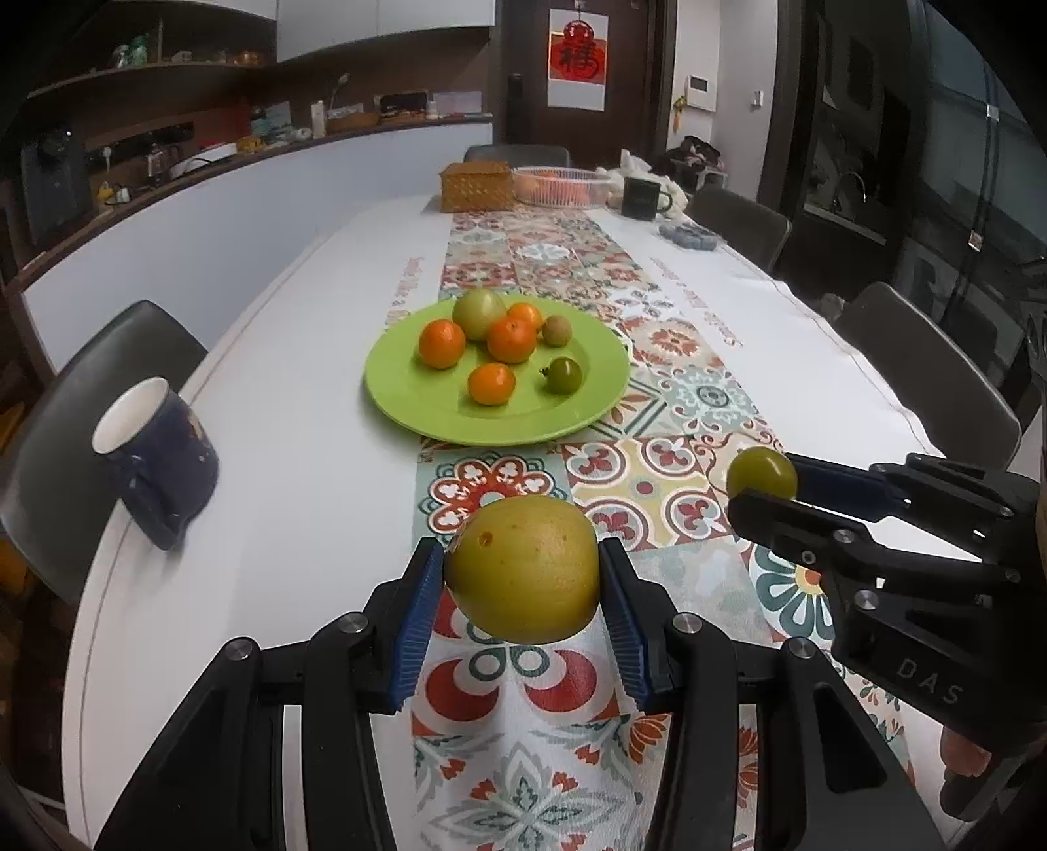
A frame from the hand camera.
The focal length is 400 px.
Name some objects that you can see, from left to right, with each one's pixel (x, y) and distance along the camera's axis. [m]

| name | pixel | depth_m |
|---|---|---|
| green plate | [423, 399] | 0.304 |
| orange tangerine | [442, 342] | 0.316 |
| brown woven basket | [478, 186] | 0.742 |
| orange tangerine | [491, 383] | 0.290 |
| orange tangerine | [510, 340] | 0.324 |
| gray chair | [516, 155] | 1.105 |
| orange tangerine | [527, 311] | 0.359 |
| pink plastic basket | [542, 186] | 0.799 |
| small brown fruit | [556, 330] | 0.351 |
| black mug | [640, 197] | 0.758 |
| gray chair | [759, 233] | 0.661 |

